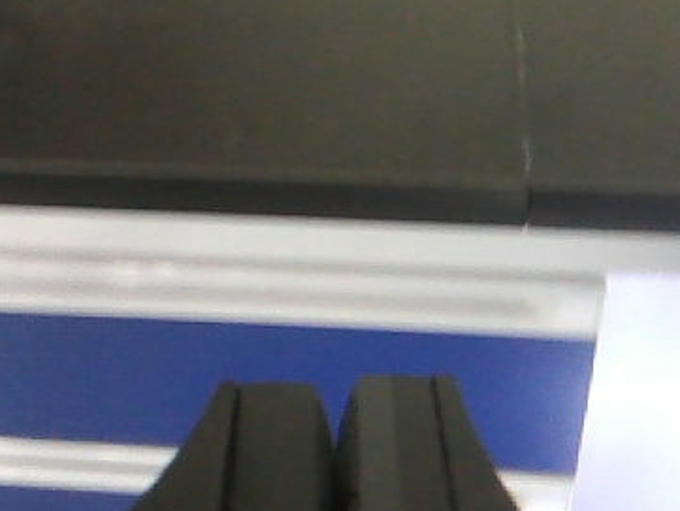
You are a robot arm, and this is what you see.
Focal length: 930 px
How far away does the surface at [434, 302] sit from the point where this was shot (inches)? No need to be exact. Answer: about 18 in
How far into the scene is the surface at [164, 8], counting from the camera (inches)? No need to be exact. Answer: about 21 in
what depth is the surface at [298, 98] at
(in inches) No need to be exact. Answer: about 18 in
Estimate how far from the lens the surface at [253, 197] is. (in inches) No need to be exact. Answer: about 16 in
